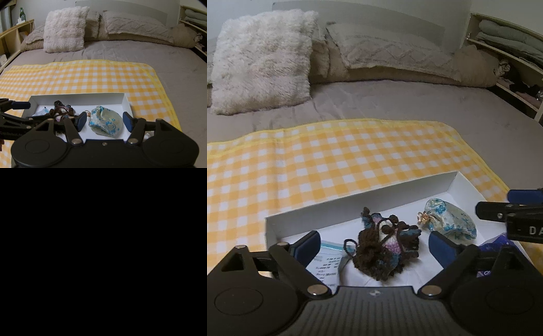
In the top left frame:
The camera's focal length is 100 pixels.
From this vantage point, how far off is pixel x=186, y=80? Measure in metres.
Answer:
0.393
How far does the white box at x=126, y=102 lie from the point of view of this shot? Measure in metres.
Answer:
0.262
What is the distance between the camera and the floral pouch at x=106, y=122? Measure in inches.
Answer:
8.5
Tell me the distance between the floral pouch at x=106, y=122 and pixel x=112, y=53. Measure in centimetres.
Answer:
45.5
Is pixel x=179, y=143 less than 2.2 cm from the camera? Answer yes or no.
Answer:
No
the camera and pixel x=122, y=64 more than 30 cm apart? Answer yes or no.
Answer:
Yes
